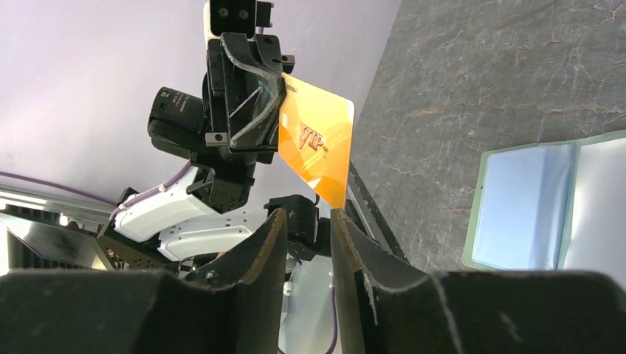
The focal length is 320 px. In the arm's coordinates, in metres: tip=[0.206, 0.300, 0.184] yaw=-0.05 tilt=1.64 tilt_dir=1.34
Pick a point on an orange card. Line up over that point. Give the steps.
Orange card: at (316, 117)
Going straight down, the gripper lands at: (589, 285)
Gap right in the image ≈ 0.030 m (measured in the arm's xy plane; from this camera angle, the point appears left of the landing spot)
Gap up in the image ≈ 0.037 m
Image right, in the arm's axes = (cos(yaw), sin(yaw)) = (cos(-0.05), sin(-0.05)) = (0.999, -0.050)
Image up, in the arm's axes = (-sin(yaw), cos(yaw)) = (0.050, 0.999)
Move = gap right × image right + gap up × image up = 0.030 × (0.999, -0.050) + 0.037 × (0.050, 0.999) = (0.032, 0.035) m
New position = tip + move = (0.206, 0.300) + (0.032, 0.035) = (0.238, 0.335) m
Length of the move = √(0.032² + 0.035²) = 0.047 m
Lined up already (within 0.02 m)? 0.047 ≥ 0.02, so no
